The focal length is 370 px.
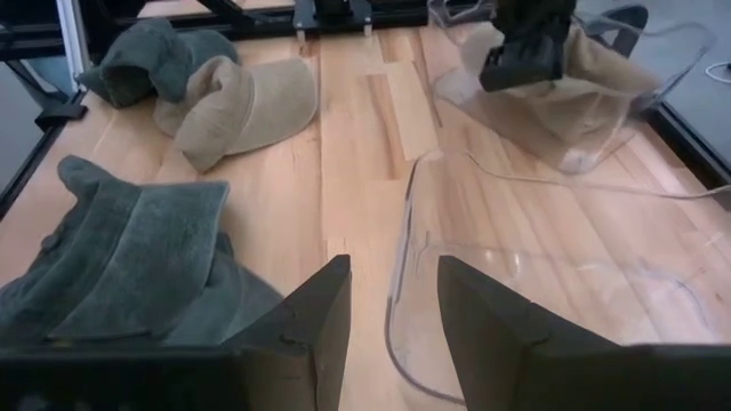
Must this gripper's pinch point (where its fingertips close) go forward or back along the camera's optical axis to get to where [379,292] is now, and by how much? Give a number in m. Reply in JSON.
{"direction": "forward", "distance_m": 0.206}

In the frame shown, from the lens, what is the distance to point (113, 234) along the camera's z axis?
29.1cm

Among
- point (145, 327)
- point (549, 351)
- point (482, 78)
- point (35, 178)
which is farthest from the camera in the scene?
point (35, 178)

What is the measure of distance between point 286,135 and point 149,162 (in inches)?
6.28

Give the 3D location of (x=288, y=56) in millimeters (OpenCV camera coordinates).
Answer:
(-113, -228, 558)

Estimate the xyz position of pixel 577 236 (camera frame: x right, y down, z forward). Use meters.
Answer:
(0.197, 0.027, 0.341)

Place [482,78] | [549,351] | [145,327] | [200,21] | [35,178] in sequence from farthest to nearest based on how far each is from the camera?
[200,21] > [35,178] > [482,78] > [145,327] > [549,351]

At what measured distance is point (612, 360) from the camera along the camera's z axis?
0.141 feet

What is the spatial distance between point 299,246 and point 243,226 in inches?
2.43

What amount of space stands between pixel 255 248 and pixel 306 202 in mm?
68

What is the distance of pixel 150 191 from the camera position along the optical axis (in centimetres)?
32.7

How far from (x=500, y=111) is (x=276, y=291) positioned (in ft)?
1.065

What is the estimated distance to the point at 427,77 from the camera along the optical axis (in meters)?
0.507

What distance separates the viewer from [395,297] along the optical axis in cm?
31.2

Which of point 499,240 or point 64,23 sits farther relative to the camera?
point 64,23

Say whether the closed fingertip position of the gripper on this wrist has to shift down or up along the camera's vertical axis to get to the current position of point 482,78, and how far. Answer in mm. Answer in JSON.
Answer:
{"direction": "up", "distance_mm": 132}

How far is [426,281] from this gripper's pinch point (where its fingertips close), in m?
0.220

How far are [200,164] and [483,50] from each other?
337 mm

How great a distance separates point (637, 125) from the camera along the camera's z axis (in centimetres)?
43.1

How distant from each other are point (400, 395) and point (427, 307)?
0.071 metres

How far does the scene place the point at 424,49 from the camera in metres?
0.553

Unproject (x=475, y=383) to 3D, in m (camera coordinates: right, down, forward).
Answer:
(0.024, 0.038, 0.080)

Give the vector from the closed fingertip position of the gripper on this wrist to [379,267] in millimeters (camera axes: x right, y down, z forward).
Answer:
(4, 34, 220)

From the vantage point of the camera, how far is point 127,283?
28.3cm

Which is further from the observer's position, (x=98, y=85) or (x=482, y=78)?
(x=98, y=85)

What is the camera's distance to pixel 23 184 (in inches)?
16.22

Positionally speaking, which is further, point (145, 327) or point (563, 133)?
point (563, 133)
